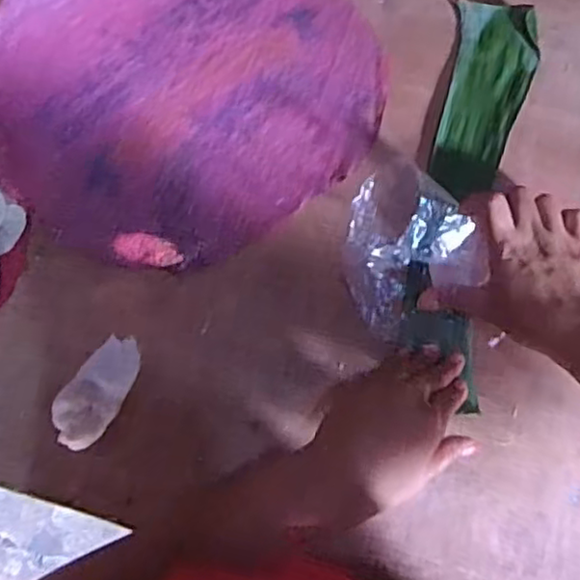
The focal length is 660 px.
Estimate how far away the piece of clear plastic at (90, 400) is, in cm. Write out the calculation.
Endpoints: (135, 340), (58, 444)
Real size ≈ 9.8 cm
Apparent size = √((135 - 58)² + (444 - 340)²) = 129 px
Distance = focal length · real size / apparent size = 660 · 9.8 / 129 = 50.1 cm
